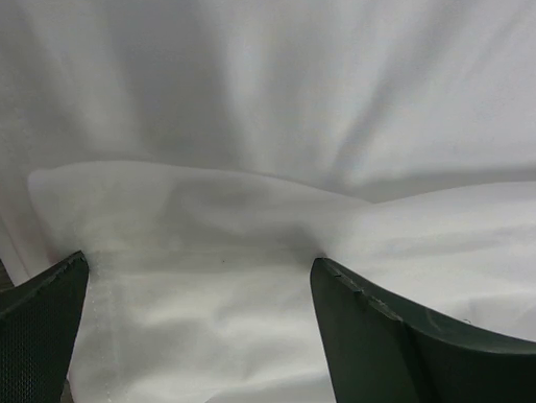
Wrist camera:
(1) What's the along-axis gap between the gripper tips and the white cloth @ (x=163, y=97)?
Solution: ~2.5 cm
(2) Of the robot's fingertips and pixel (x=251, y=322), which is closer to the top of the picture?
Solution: The robot's fingertips
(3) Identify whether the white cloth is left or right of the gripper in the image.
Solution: Left
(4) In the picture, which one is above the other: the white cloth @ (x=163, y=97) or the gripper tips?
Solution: The white cloth @ (x=163, y=97)
